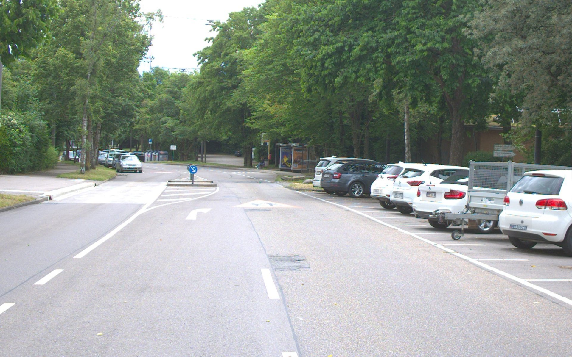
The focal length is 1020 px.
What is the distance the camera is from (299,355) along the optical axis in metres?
7.88

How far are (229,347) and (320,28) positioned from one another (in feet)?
103

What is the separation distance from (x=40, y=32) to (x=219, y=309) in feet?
68.2

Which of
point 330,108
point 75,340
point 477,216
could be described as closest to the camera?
point 75,340

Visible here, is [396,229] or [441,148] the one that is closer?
[396,229]

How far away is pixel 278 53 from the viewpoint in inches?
2455

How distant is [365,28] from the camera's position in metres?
38.4

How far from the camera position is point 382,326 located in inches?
372

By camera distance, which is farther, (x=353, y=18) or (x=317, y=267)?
(x=353, y=18)

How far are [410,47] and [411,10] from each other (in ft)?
4.79

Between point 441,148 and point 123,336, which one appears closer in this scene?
point 123,336

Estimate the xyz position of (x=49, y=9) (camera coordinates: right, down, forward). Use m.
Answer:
(-6.52, -4.57, 28.43)

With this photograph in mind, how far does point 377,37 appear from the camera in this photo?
121 feet

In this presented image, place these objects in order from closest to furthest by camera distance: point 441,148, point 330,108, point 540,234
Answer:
point 540,234 < point 330,108 < point 441,148

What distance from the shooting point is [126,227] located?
21358mm

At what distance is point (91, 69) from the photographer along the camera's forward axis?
191 ft

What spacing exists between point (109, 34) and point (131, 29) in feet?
23.3

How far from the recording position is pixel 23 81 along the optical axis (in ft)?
207

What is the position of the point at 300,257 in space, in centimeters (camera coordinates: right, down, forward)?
(25, 127, 1573)

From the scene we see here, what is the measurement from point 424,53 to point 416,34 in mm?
1222

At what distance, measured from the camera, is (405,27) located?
37.7 meters

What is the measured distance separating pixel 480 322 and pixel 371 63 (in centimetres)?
2811

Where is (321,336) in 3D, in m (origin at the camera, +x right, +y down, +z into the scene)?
(0.33, 1.39, 8.83)
